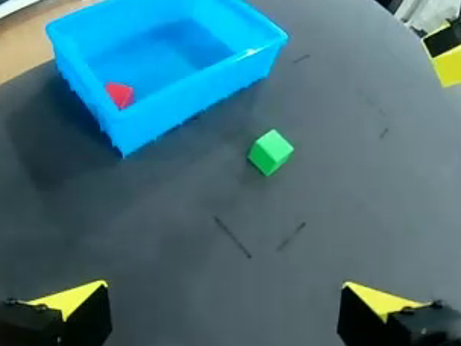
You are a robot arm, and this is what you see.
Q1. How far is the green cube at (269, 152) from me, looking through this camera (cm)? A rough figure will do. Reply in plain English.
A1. Looking through the camera, the green cube at (269, 152) is about 31 centimetres away.

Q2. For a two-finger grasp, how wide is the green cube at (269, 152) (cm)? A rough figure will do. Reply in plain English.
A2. To fit around the green cube at (269, 152), the fingers should spread 4 centimetres.

